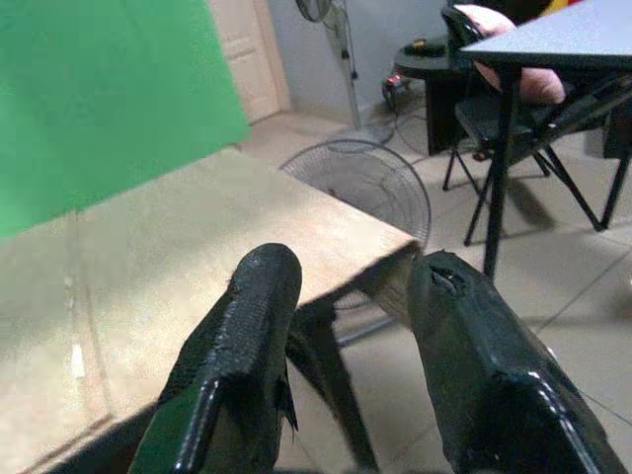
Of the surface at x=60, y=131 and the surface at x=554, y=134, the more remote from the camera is the surface at x=554, y=134.
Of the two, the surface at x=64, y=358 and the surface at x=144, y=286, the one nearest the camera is the surface at x=64, y=358.
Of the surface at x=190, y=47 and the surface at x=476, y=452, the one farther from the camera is the surface at x=190, y=47.
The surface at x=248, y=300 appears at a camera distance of 7 centimeters.
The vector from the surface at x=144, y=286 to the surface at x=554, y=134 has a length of 84 centimeters.
